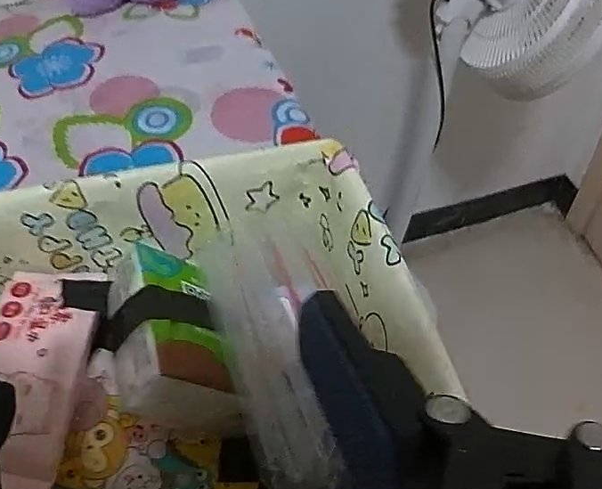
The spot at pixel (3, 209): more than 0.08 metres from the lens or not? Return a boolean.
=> True
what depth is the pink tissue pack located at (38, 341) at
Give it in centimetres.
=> It's 16.9 centimetres away.
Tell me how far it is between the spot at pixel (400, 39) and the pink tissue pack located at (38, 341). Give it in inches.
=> I get 30.1 inches.
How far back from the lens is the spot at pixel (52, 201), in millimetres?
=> Roughly 182 millimetres.
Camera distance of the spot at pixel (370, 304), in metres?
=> It's roughly 0.181 metres from the lens.
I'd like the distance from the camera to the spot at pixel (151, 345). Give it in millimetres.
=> Roughly 164 millimetres from the viewpoint.
